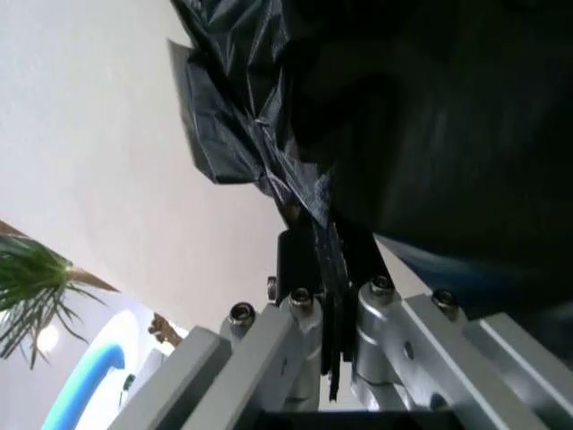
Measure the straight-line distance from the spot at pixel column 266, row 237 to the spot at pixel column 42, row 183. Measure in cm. Around 43.3 cm, point to point.
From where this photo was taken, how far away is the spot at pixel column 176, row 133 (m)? It's roughly 0.332 m from the lens.
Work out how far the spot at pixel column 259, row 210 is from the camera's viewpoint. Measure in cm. That's 34.8 cm.
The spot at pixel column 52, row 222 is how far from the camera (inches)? It's 22.8 in away.
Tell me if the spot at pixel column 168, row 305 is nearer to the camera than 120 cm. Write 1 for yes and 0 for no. 1
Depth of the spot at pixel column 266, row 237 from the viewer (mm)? 367 mm.
